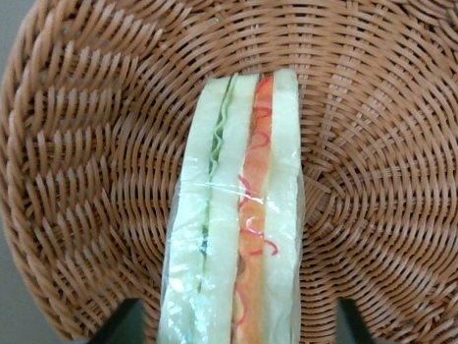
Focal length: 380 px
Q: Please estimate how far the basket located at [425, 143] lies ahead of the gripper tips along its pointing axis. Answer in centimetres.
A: In the gripper's forward direction, the gap from the tips to the basket located at [425, 143] measures 5.3 cm.
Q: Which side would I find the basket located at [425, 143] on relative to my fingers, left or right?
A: Relative to my fingers, the basket located at [425, 143] is on my right.
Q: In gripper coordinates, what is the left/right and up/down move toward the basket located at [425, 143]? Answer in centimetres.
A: The sideways and vertical offset from the gripper's axis to the basket located at [425, 143] is 9.6 cm right and 6.8 cm up.
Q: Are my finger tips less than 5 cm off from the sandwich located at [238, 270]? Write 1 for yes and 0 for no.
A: 1
